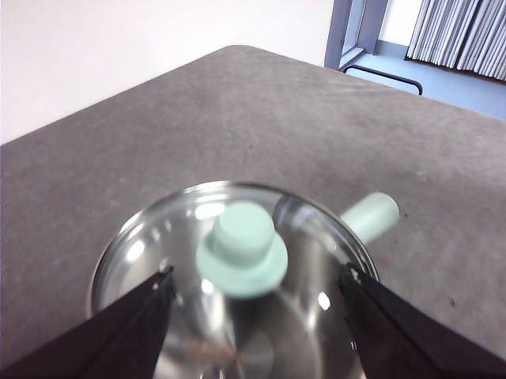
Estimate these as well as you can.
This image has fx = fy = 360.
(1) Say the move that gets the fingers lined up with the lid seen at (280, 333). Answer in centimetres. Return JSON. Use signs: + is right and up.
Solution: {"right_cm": 1.3, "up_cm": -9.5}
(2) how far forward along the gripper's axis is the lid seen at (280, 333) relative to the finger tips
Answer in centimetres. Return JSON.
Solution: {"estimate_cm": 7.8}
